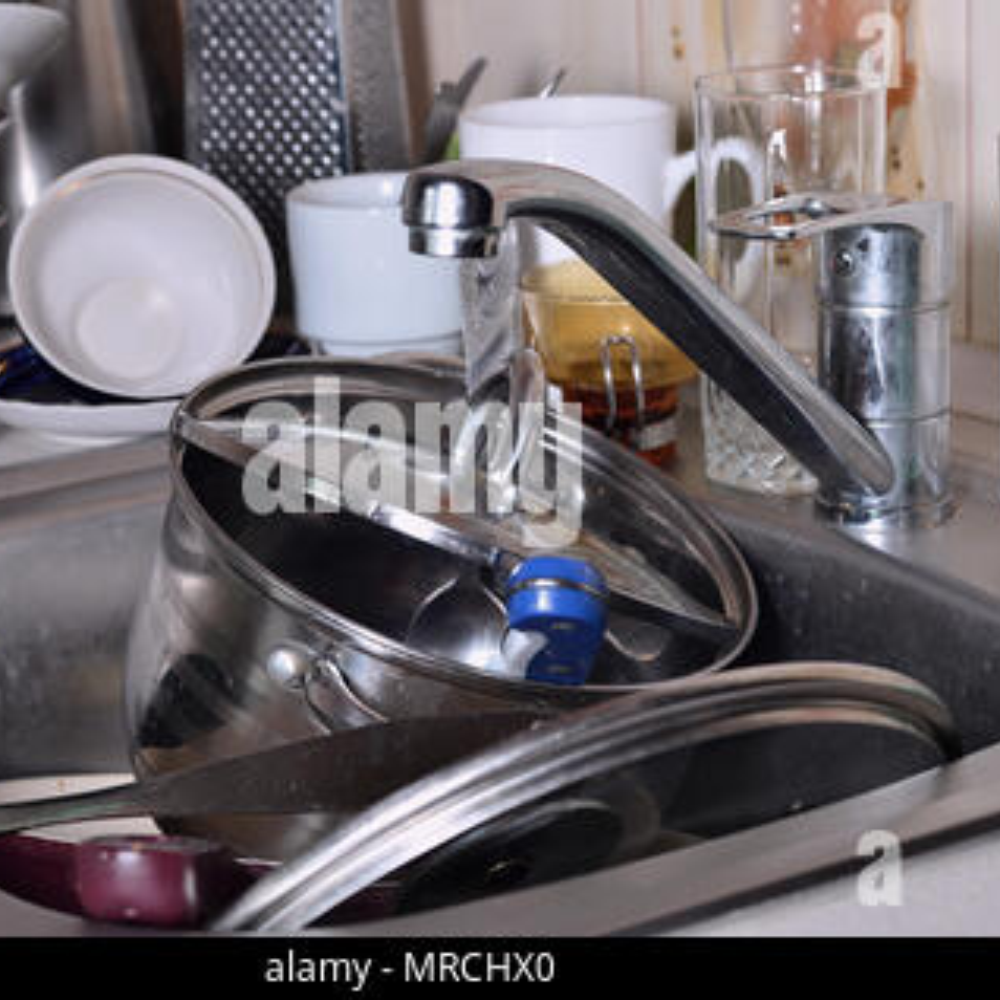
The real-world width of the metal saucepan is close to 20 cm.
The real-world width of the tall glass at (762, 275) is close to 7 cm.
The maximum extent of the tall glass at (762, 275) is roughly 15 cm.
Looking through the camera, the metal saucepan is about 117 cm away.
